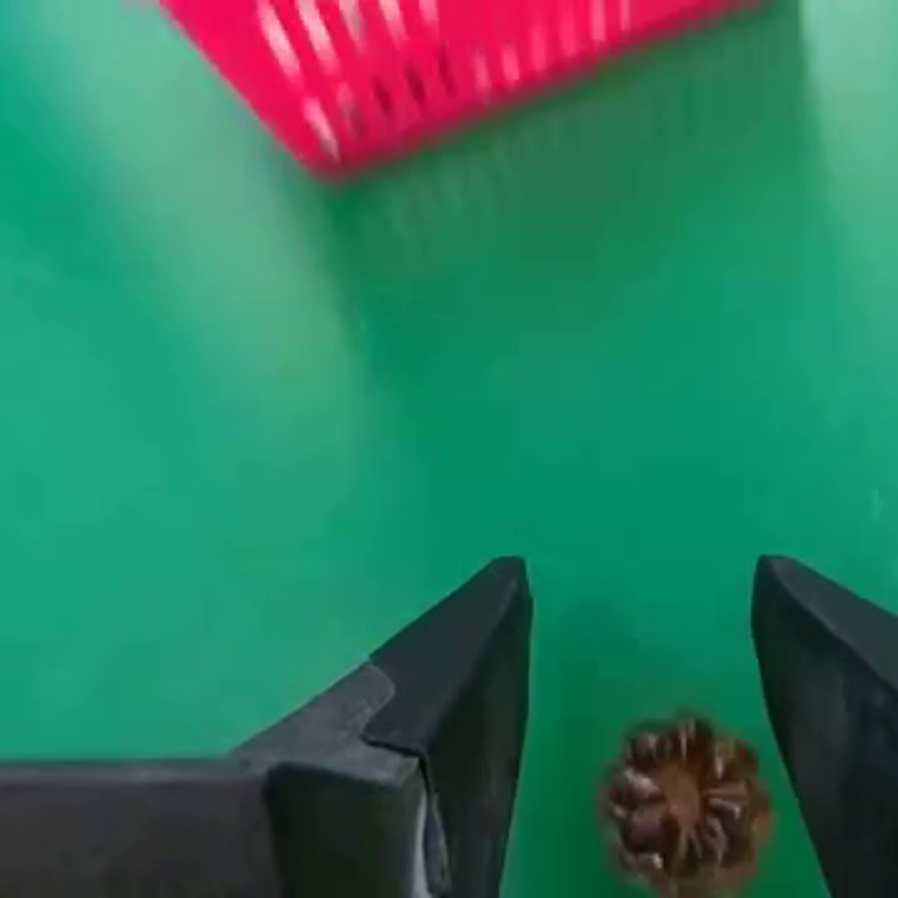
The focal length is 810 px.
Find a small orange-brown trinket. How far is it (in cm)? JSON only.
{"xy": [682, 801], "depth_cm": 10.9}
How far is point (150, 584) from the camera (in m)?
0.14
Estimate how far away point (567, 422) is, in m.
0.14
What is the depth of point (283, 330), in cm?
16.1
